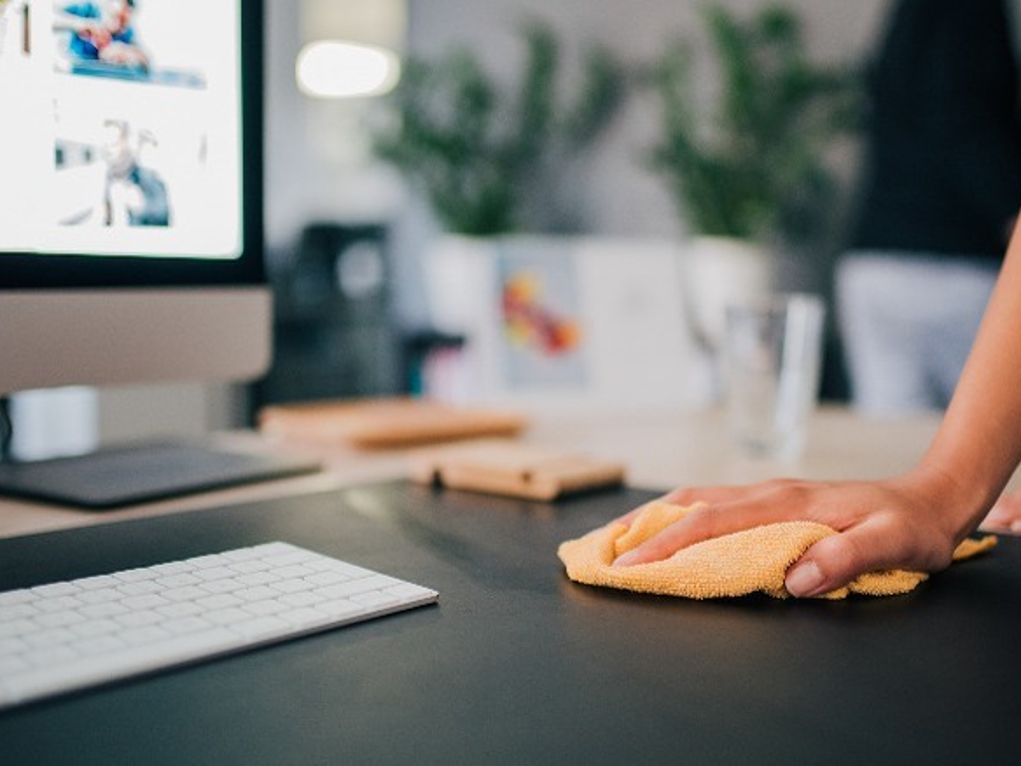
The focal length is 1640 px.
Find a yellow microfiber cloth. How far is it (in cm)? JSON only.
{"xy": [722, 560], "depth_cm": 80.9}
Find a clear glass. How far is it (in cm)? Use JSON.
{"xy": [773, 373], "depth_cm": 124.8}
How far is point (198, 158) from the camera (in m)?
1.033
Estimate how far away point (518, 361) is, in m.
1.768
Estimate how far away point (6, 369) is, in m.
0.971
